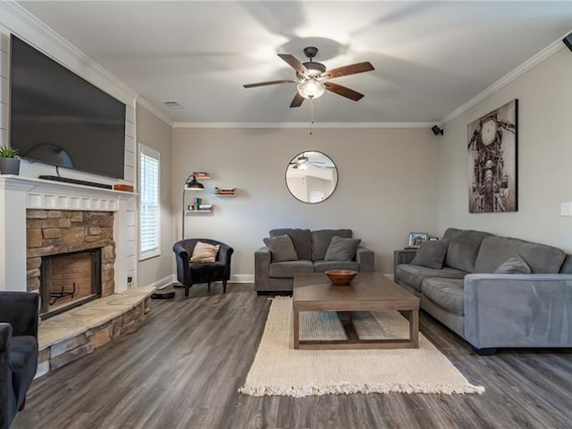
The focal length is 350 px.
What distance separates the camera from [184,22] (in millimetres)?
2939

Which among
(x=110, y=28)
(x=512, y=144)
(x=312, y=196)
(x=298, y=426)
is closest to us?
(x=298, y=426)

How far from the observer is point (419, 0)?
101 inches

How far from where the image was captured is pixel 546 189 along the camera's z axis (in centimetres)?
342

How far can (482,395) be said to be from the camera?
2243 mm

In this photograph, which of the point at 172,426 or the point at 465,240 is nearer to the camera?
the point at 172,426

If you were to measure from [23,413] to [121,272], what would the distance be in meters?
2.24

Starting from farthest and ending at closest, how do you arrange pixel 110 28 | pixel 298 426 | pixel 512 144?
pixel 512 144
pixel 110 28
pixel 298 426

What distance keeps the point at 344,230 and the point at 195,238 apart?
2.55m

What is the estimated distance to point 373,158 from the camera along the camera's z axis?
19.9 feet

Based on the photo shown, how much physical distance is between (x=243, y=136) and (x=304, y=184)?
135 cm

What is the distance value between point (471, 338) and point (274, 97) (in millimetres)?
3571

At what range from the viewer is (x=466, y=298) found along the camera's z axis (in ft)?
9.71

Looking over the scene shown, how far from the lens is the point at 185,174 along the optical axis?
20.3ft

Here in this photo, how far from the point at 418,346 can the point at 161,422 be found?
2104 millimetres

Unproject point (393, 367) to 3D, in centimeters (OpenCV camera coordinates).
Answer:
(81, 116, 266)

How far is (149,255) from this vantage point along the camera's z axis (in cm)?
526

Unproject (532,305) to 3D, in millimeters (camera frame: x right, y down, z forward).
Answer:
(2005, 742, 2812)

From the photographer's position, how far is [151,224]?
17.8 ft

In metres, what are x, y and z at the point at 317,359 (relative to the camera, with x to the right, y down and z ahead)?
(0.26, 1.16, 2.84)

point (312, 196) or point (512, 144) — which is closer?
point (512, 144)

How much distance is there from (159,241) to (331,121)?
3405 mm

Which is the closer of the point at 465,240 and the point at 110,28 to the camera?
the point at 110,28
